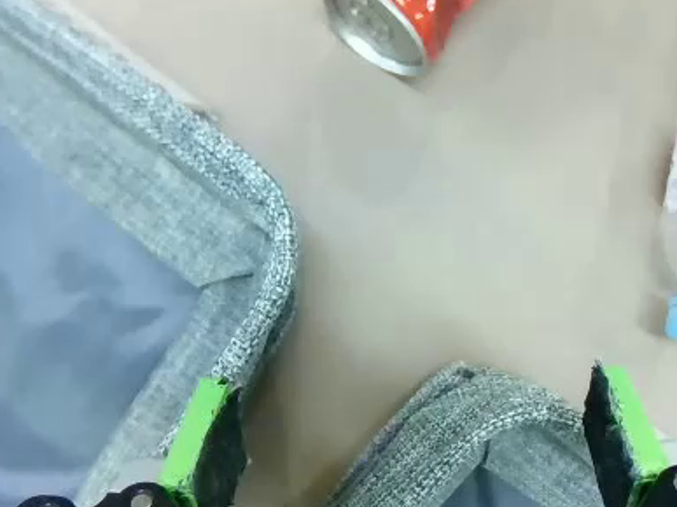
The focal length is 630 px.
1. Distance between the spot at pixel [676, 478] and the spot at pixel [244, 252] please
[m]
0.181 meters
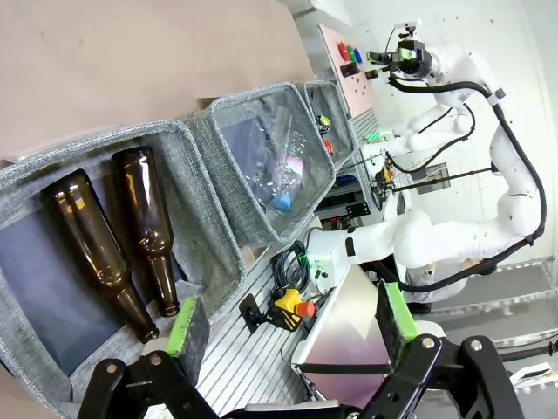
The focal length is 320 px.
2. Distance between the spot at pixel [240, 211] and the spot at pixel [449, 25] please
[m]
3.312 meters
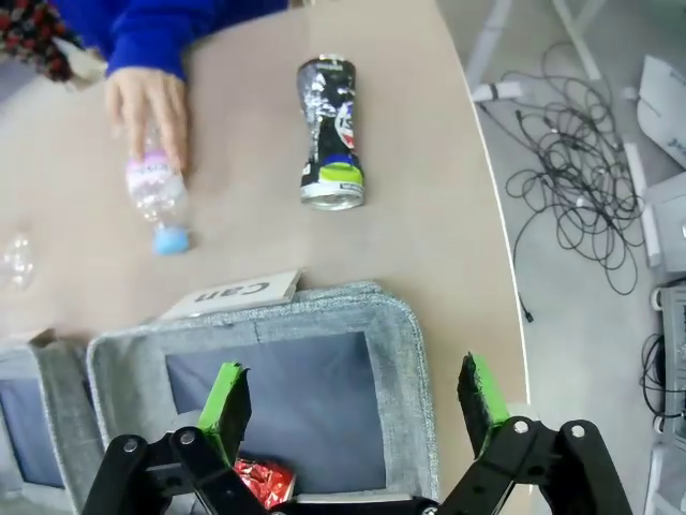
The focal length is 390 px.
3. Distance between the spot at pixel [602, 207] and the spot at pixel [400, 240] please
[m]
1.174 meters
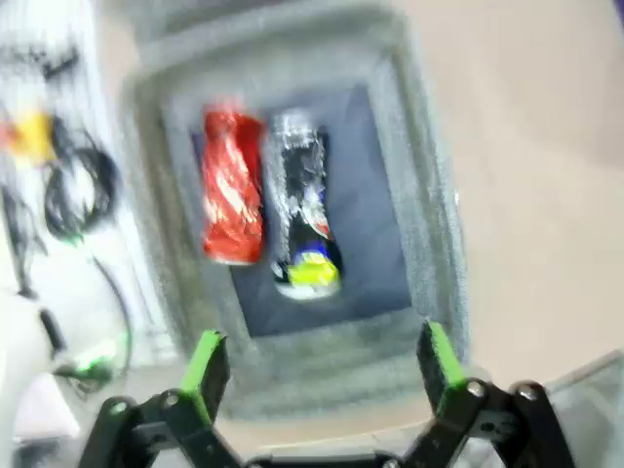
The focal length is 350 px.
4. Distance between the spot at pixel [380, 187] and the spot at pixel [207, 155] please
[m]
0.148 meters
